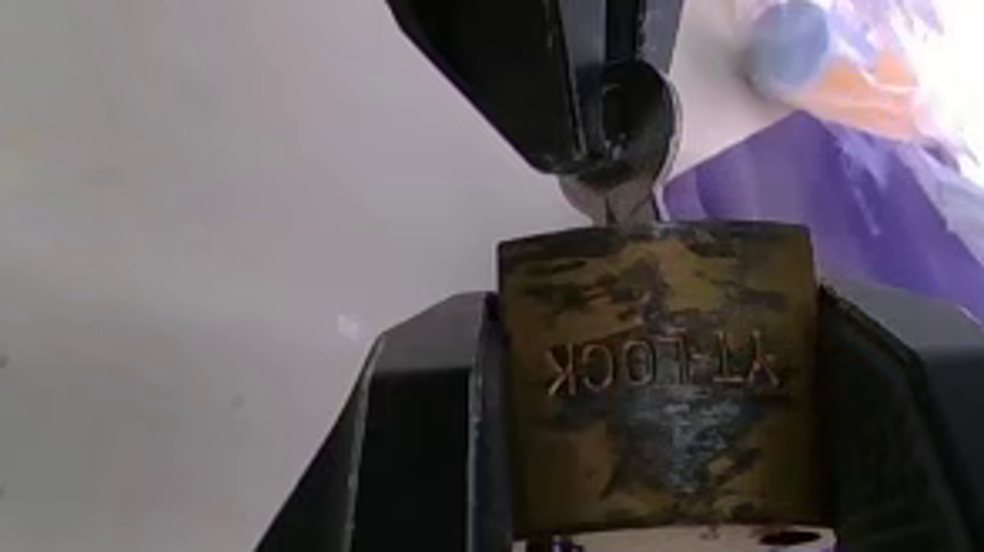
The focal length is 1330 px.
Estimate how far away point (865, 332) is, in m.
0.087
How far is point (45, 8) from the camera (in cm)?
26.7
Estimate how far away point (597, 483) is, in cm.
9.3
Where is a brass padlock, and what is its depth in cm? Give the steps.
Position in the image: (657, 376)
Edge pixels: (655, 227), (668, 525)
Span in the image = √((668 - 655)² + (525 - 227)²) = 298 px
Real span ≈ 2.1 cm
Distance = focal length × real span / span in the image = 1330 × 2.1 / 298 = 9.4 cm
